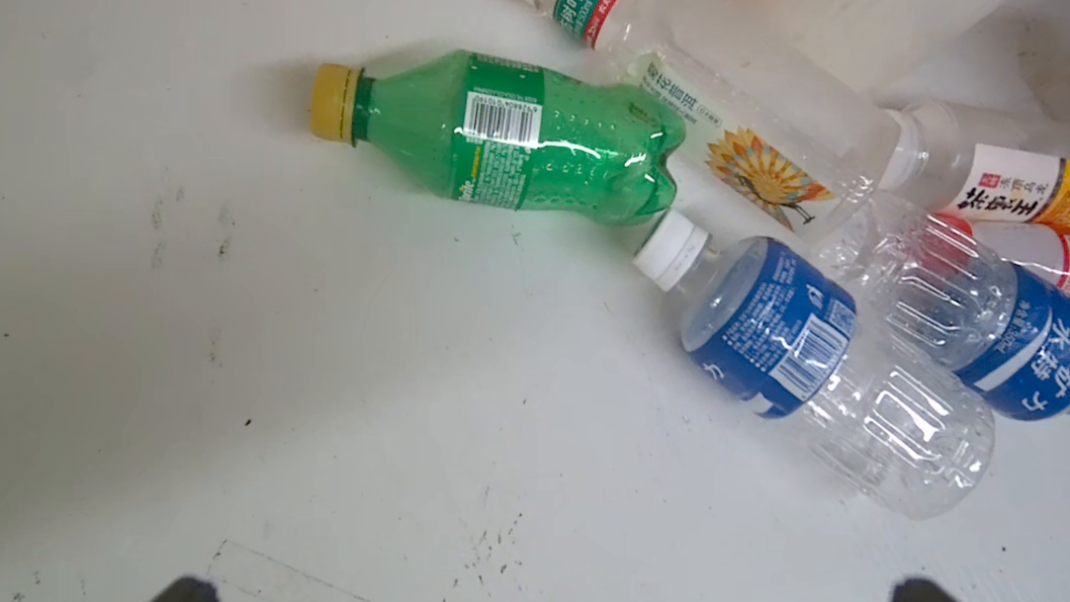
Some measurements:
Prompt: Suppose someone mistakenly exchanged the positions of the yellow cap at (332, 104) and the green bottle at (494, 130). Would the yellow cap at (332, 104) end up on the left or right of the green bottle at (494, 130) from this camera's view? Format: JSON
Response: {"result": "right"}

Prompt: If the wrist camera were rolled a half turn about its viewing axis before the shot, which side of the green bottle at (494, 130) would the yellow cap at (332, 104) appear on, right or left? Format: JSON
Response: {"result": "right"}

